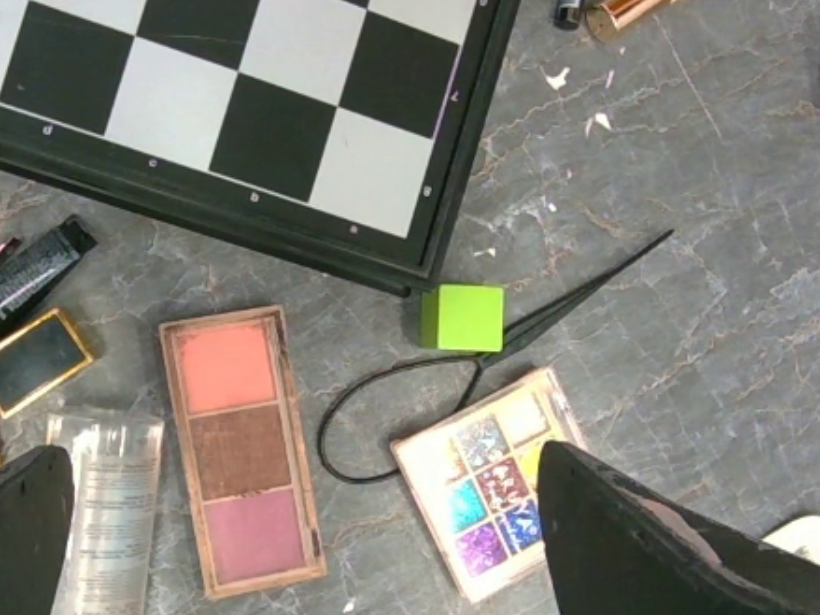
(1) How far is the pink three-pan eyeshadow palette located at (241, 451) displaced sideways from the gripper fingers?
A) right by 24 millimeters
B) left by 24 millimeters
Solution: B) left by 24 millimeters
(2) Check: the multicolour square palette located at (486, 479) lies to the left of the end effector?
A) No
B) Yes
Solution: A) No
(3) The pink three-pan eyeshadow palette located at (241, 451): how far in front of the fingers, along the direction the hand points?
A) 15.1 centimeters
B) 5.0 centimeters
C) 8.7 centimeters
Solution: C) 8.7 centimeters
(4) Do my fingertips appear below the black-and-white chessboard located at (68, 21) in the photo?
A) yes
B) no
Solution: A) yes
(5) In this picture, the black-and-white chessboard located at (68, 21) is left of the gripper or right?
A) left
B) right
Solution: A) left
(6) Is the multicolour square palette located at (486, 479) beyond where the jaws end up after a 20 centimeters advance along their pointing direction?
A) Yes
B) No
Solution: B) No
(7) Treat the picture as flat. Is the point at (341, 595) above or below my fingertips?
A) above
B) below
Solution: B) below
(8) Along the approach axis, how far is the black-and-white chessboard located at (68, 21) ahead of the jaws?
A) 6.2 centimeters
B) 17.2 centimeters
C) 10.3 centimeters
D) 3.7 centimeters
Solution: B) 17.2 centimeters
